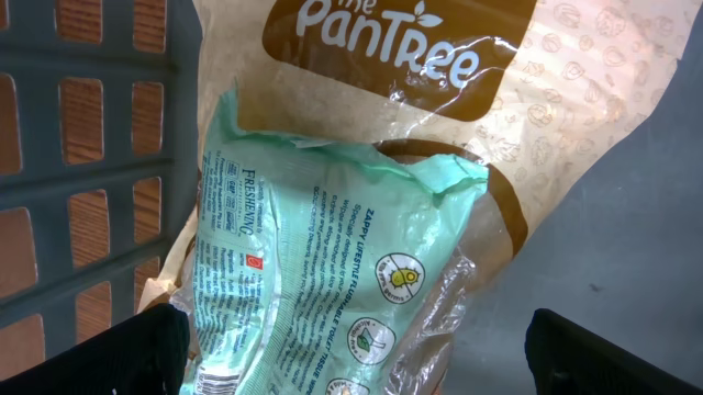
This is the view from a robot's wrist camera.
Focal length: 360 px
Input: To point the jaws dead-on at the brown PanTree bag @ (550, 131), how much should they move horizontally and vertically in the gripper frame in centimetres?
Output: Right: 5.7 cm, up: 4.5 cm
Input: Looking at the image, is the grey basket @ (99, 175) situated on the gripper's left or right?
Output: Left
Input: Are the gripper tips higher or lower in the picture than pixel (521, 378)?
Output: Higher
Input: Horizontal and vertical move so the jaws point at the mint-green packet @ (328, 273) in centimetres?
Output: Left: 0.5 cm, up: 1.4 cm
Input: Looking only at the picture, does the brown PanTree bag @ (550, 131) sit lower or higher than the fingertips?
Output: Higher
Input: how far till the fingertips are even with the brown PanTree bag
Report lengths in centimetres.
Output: 2.7 cm
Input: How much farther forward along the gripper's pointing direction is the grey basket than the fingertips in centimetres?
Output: 3.7 cm
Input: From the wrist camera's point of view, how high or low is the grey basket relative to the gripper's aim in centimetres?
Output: Up: 2.8 cm
